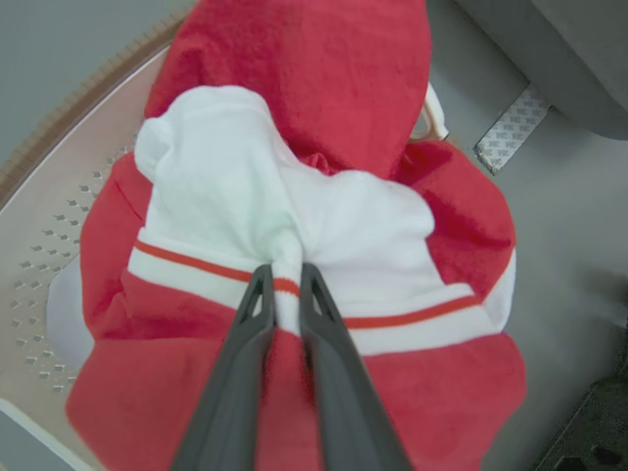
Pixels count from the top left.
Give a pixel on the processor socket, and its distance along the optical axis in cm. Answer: I can't tell, because I don't see any processor socket.
Tell me the distance from the viewpoint to the clothing at column 319, row 72. Answer in a sentence. Answer: In camera coordinates, the clothing at column 319, row 72 has a depth of 17.8 cm.
Roughly how far is pixel column 550, row 16 from pixel column 482, row 74 in the actual scene? Answer in a sentence. Answer: The distance separating pixel column 550, row 16 and pixel column 482, row 74 is roughly 11.5 cm.
